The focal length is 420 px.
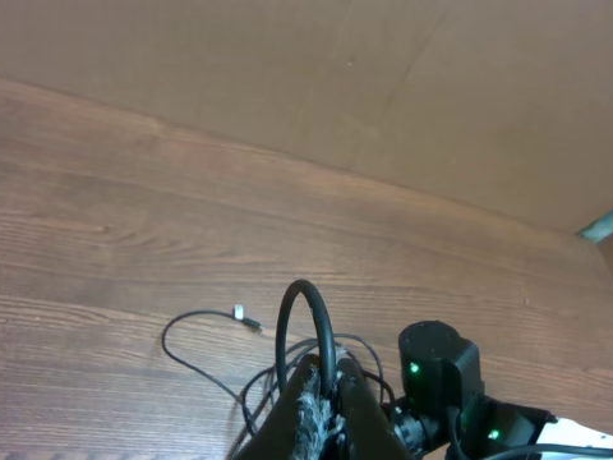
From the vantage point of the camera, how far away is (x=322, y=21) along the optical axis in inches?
24.65

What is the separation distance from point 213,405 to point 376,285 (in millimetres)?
328

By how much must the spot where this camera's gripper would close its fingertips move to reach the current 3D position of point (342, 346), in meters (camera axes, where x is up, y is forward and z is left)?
(-0.139, 0.516, -0.049)

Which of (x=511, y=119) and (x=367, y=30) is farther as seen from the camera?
(x=511, y=119)

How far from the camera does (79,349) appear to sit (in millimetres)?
493

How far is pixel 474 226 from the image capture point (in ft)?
2.991

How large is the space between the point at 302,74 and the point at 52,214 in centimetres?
42.6

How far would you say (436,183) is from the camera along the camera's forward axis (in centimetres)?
89.6

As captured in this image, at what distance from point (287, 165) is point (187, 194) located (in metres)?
0.215

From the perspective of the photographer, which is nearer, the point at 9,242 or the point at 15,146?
the point at 9,242

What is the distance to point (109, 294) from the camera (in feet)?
1.777

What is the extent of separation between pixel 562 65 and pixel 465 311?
46.2cm

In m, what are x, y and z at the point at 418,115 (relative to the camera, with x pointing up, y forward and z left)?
(0.213, 0.761, -0.209)

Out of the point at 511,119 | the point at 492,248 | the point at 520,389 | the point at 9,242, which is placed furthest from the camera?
the point at 492,248

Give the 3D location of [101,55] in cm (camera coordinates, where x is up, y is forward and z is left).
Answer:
(27.2, 66.7, 31.8)

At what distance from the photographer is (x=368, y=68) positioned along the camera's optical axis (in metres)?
0.687

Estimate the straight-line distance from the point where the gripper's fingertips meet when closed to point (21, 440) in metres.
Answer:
0.472

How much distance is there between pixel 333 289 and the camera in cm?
67.2

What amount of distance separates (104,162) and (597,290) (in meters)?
1.076

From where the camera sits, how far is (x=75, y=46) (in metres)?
0.655

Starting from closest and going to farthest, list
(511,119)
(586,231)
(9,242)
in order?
(9,242)
(511,119)
(586,231)

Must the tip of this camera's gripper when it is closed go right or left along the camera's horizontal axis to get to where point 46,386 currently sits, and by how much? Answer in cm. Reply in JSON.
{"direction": "left", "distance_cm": 28.3}

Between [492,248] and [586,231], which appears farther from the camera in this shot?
[586,231]

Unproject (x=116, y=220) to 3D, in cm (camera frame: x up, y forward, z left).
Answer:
(1.4, 61.0, 26.9)

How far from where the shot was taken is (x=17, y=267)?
1.716 feet

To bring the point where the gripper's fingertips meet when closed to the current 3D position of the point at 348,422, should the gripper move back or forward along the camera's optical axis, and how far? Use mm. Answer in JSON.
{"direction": "back", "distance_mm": 31}

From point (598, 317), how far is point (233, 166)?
85.5 centimetres
